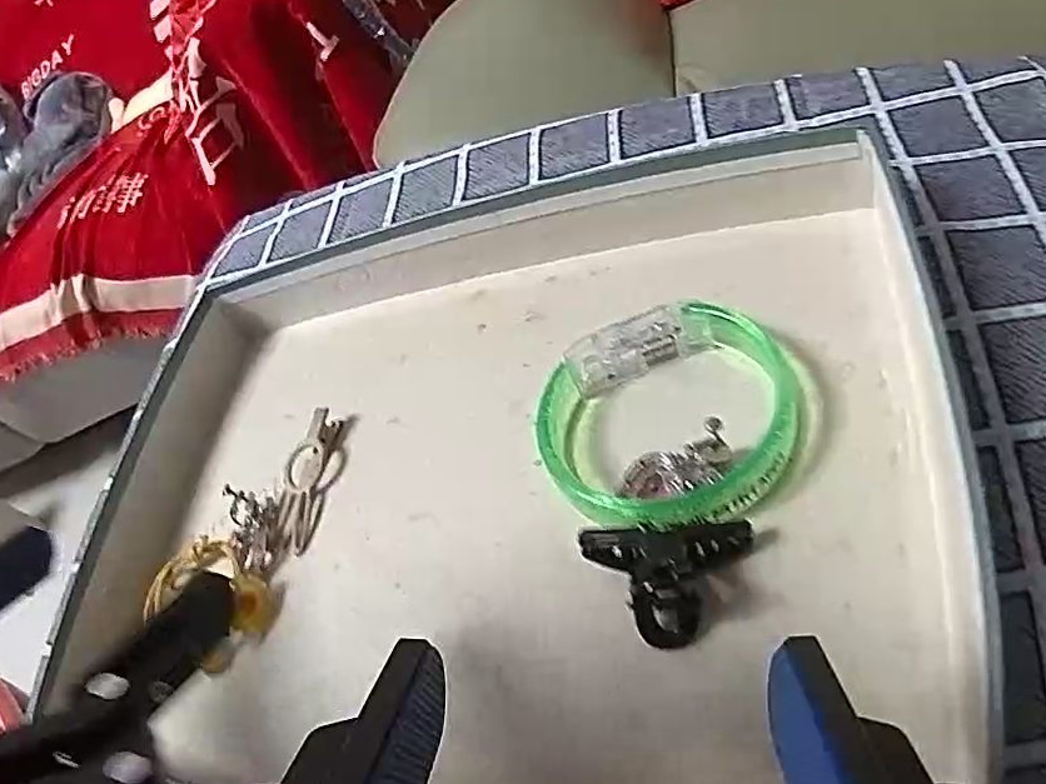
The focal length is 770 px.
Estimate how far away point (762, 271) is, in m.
0.251
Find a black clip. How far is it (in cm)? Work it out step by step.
Location: (661, 562)
Opposite edges: (665, 530), (672, 648)
Size in the image = √((672 − 665)² + (648 − 530)²) = 118 px
Actual size ≈ 2.9 cm
Distance from the camera = focal length × actual size / size in the image = 770 × 2.9 / 118 = 18.9 cm
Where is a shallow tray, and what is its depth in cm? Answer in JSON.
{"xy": [432, 336], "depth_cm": 28.7}
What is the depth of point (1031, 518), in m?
0.176
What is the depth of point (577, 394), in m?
0.235
